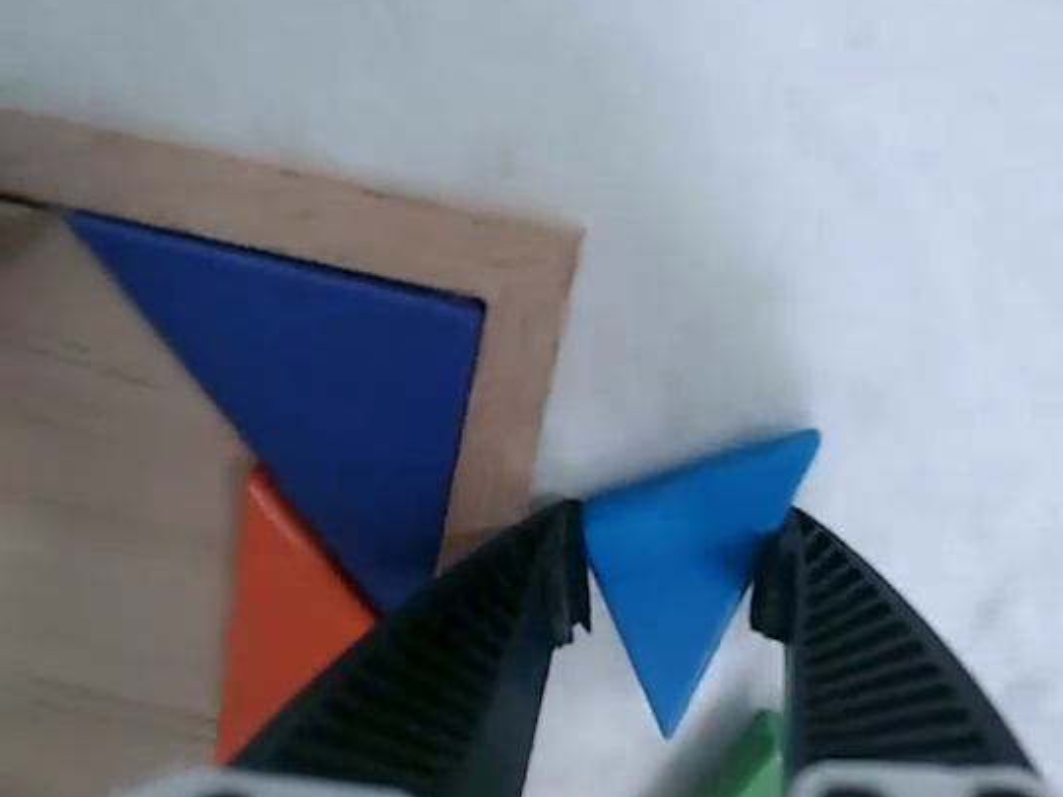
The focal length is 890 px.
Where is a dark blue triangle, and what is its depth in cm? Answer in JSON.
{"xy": [313, 368], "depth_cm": 10.1}
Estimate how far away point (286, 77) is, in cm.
9.9
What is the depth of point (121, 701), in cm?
13.0
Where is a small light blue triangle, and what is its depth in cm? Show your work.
Location: (686, 546)
Opposite edges: (583, 502), (746, 586)
Span in the image = √((746 - 583)² + (586 - 502)²) = 183 px
Real span ≈ 2.4 cm
Depth = focal length × real span / span in the image = 890 × 2.4 / 183 = 11.7 cm
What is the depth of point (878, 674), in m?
0.092
